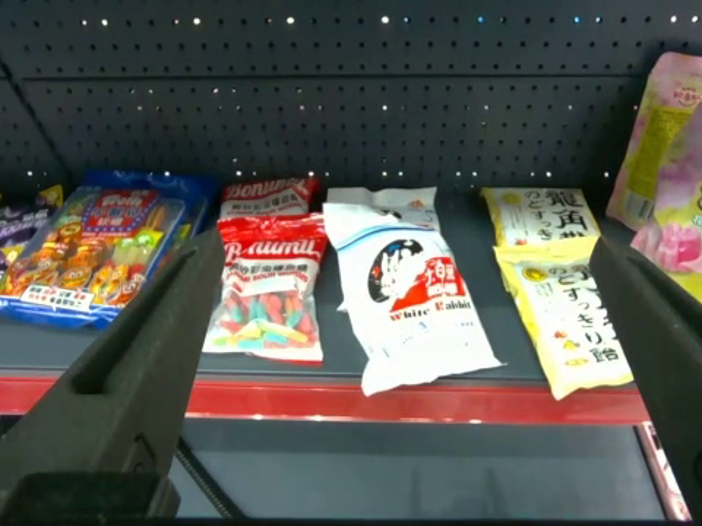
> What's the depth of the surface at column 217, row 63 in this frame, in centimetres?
Roughly 54.2 centimetres.
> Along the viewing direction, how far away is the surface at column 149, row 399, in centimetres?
Roughly 8.7 centimetres.
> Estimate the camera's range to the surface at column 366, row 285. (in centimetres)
Roughly 48.6 centimetres.
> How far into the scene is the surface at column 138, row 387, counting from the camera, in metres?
Roughly 0.082 metres.
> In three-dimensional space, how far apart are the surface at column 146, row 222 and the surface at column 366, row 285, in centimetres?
Roughly 27.8 centimetres.
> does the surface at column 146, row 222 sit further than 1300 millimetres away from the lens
No.
